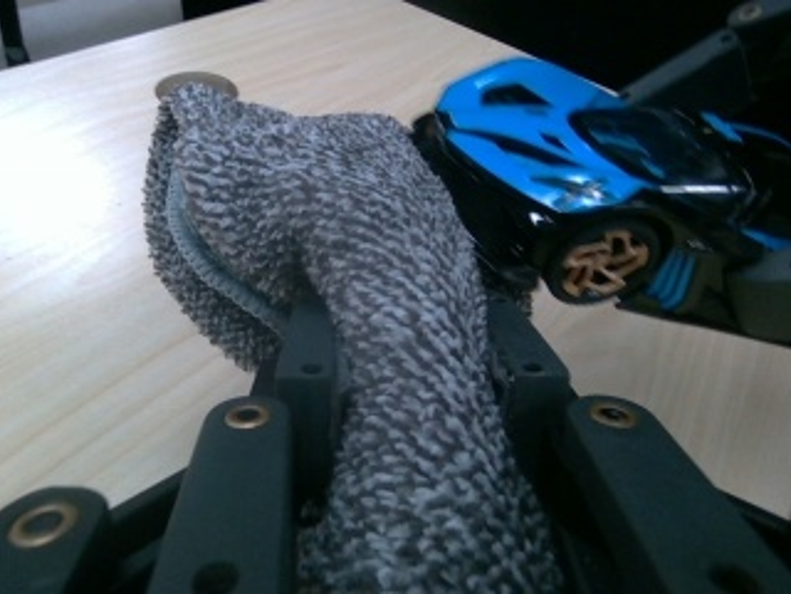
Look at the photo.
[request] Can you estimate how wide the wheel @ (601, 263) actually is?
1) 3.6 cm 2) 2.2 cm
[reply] 2) 2.2 cm
